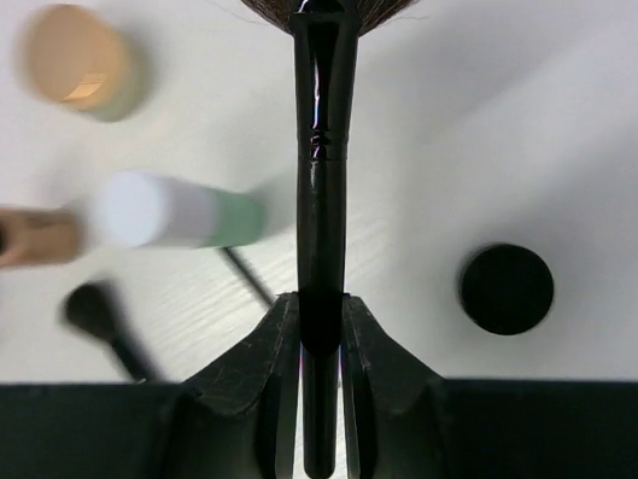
<question>Which one is closer up, the black brush @ (322,133) or the green-white bottle @ (186,216)? Reply in plain English.</question>
<answer>Of the black brush @ (322,133) and the green-white bottle @ (186,216), the one in front from the camera's view is the black brush.</answer>
<question>Work out how far the green-white bottle @ (186,216) is from the black brush @ (322,133). Reply in plain English.</question>
<answer>The green-white bottle @ (186,216) and the black brush @ (322,133) are 9.7 cm apart.</answer>
<question>the point at (473,231) further than 60 cm from cam
Answer yes or no.</question>
<answer>No</answer>
<question>How do the point at (152,424) and the point at (299,241) compare, which is closer to the camera? Reply in plain English.</question>
<answer>For the point at (152,424) versus the point at (299,241), closer to the camera is the point at (152,424).</answer>
